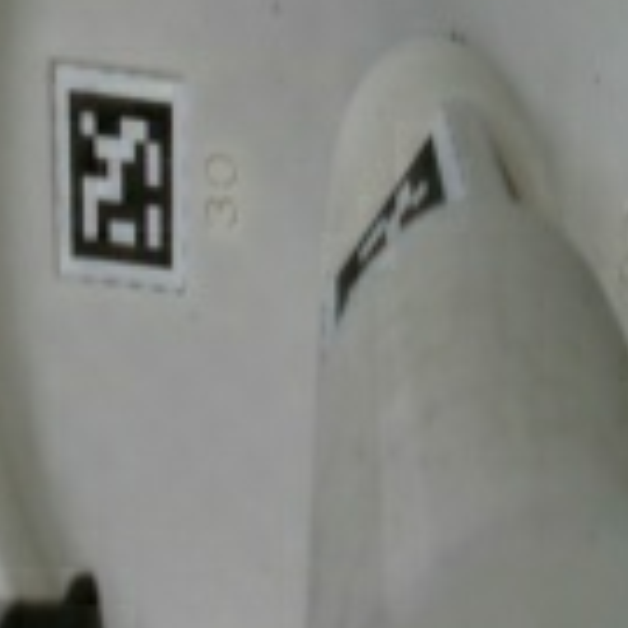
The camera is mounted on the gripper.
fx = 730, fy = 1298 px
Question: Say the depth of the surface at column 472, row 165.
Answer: Roughly 9.9 centimeters.

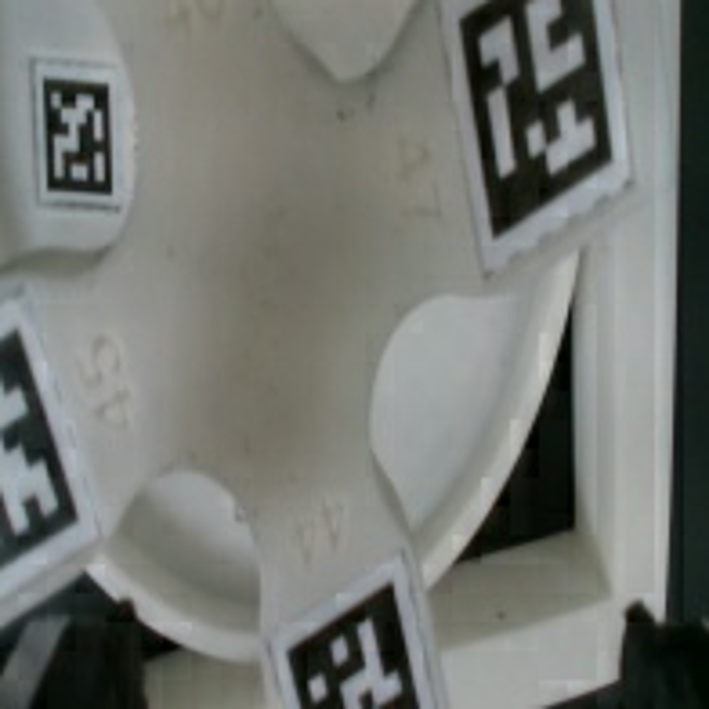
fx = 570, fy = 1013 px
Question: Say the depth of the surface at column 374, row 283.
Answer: Roughly 8.9 centimeters.

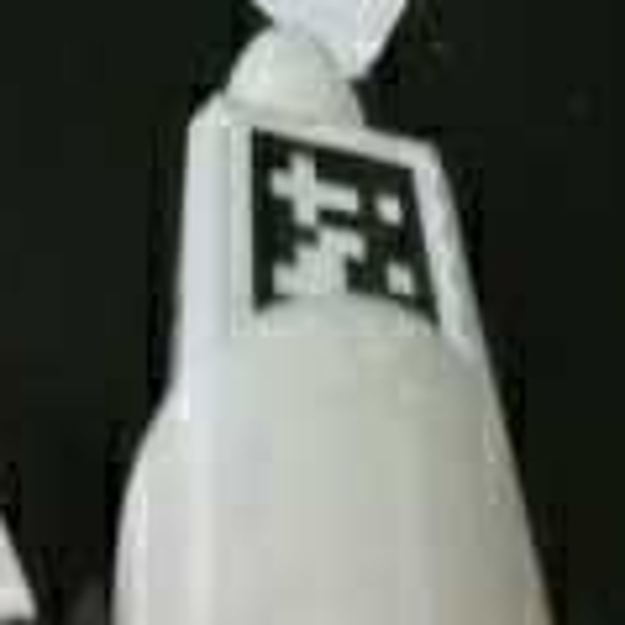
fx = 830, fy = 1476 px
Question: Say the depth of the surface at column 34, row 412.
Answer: Roughly 12.7 centimeters.

